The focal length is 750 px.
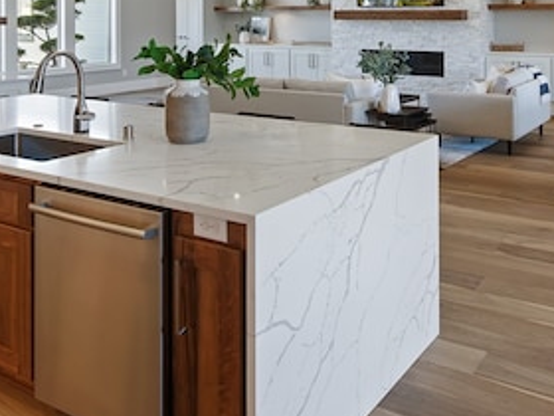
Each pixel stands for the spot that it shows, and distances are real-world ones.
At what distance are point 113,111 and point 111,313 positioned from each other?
1807 mm

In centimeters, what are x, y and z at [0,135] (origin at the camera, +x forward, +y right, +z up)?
(327, -120, 32)

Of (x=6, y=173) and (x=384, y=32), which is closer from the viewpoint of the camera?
(x=6, y=173)

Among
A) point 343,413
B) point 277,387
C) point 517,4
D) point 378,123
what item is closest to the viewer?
point 277,387

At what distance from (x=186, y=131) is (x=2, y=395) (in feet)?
3.90

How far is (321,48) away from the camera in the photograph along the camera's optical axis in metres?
12.2

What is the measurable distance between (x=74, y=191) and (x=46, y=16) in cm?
880

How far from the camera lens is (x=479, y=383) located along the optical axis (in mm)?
2882

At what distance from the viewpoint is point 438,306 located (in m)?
3.29

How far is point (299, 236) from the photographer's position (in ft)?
6.99

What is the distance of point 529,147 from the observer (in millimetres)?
7981

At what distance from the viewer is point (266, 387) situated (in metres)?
2.03

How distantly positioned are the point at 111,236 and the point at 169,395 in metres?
0.49

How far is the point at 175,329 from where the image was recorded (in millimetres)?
2172

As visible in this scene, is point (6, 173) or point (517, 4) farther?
point (517, 4)

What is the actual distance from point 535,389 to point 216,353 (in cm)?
137

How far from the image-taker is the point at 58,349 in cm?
248

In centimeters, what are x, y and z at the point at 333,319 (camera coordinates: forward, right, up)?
(235, 18, -34)

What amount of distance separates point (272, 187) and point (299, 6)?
34.6ft

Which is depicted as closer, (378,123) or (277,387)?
(277,387)

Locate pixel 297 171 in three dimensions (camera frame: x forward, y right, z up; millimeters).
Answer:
(2442, 68, 122)

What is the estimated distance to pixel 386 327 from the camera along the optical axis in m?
2.73

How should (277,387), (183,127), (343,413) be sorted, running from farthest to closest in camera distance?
(183,127) → (343,413) → (277,387)
